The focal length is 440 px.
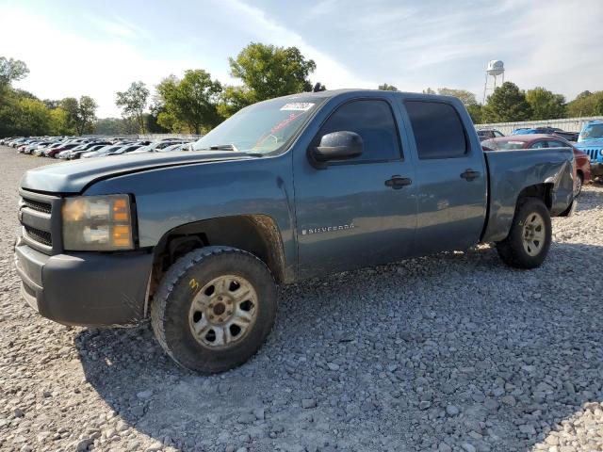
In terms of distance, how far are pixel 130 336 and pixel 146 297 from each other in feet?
3.27

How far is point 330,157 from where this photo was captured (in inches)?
126

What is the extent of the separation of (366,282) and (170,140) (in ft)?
93.5

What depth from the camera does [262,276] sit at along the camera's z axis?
9.98 ft

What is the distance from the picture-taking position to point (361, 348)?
10.9ft

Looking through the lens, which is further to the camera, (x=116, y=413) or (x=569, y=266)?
(x=569, y=266)

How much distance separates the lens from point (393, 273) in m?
5.00

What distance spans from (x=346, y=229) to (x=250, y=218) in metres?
0.77

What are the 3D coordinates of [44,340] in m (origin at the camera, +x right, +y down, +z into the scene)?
(-2.04, 0.91, 3.52)

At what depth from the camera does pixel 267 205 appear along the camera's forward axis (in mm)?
3061

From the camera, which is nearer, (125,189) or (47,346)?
(125,189)

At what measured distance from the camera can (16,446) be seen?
233 centimetres

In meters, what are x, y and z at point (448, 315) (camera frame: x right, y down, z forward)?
(1.29, 0.79, 3.88)

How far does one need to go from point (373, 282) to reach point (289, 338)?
59.3 inches

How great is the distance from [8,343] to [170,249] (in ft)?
5.44

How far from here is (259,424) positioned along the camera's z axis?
8.15 feet

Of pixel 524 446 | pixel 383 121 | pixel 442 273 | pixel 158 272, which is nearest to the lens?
pixel 524 446

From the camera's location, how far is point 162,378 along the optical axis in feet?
9.69

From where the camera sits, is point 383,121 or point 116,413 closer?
point 116,413

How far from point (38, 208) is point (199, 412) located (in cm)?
170

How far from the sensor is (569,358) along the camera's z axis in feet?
10.2

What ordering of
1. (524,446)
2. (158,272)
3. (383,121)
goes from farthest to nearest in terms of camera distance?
(383,121)
(158,272)
(524,446)

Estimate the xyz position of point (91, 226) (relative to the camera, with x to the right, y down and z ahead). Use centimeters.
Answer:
(-122, 0, 259)
